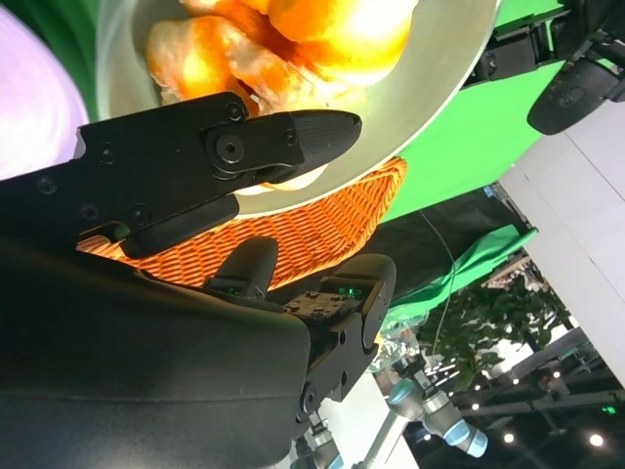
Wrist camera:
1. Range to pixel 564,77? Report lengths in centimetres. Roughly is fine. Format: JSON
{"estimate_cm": 17}
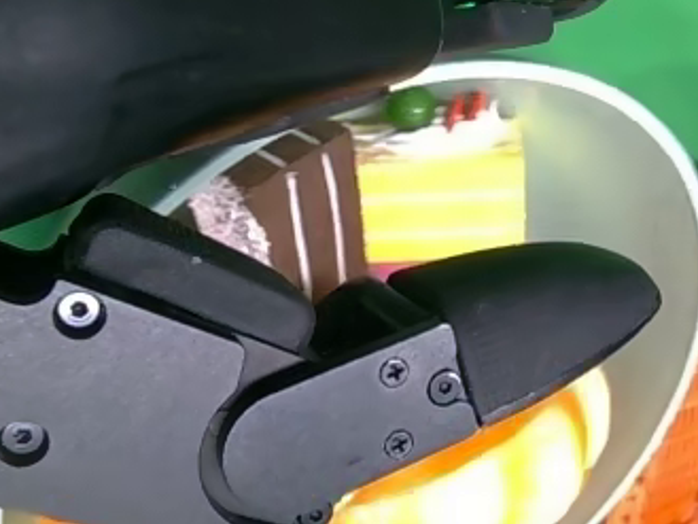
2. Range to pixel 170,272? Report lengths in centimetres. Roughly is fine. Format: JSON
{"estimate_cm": 10}
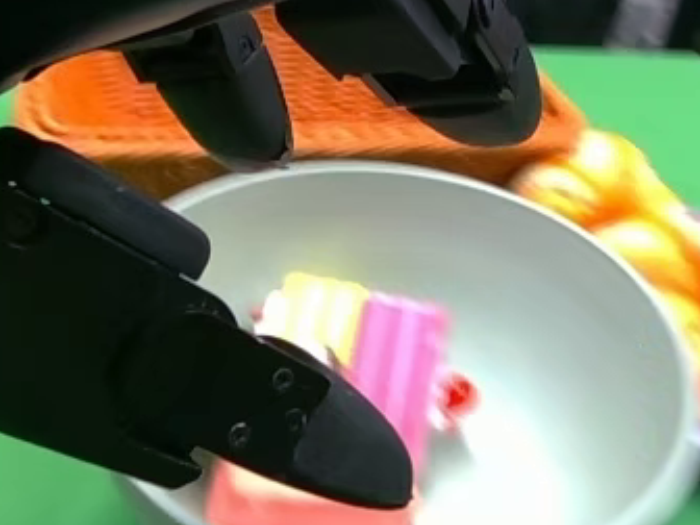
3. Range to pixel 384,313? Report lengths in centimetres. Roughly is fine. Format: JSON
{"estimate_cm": 32}
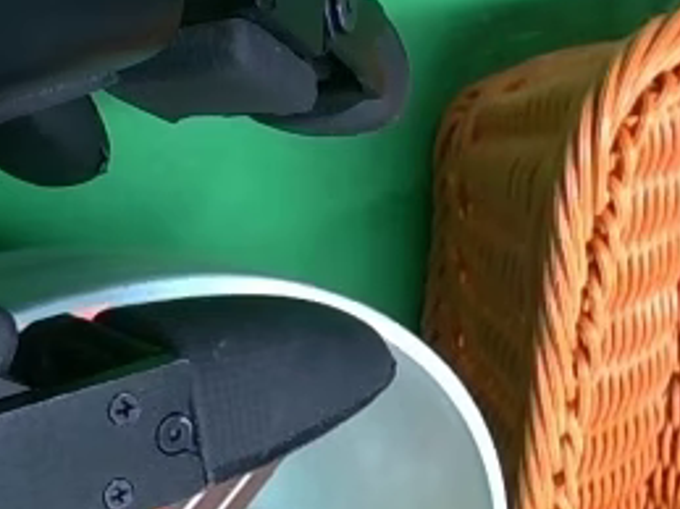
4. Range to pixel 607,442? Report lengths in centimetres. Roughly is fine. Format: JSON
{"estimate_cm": 39}
